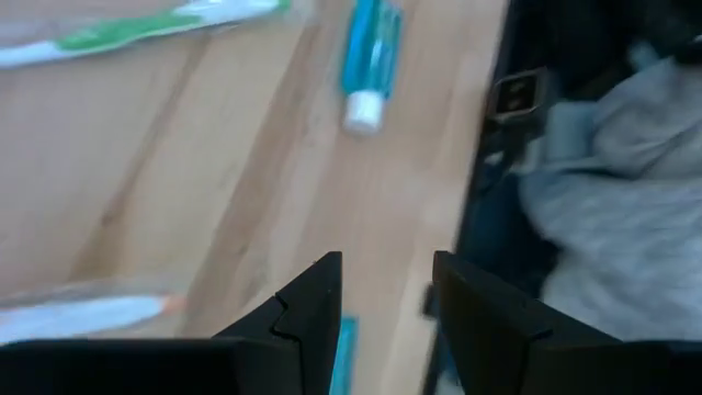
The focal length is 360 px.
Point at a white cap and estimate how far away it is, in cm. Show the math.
Position in the image: (364, 104)
Endpoints: (361, 134), (367, 91)
Apparent span = √((367 - 361)² + (134 - 91)²) = 43 px
Actual span ≈ 2.8 cm
Distance from the camera = focal length × actual span / apparent span = 360 × 2.8 / 43 = 23.4 cm
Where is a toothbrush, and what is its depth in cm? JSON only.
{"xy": [111, 34], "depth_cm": 15.1}
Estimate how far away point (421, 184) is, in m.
0.274
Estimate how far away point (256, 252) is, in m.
0.193
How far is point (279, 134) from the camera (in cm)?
20.4
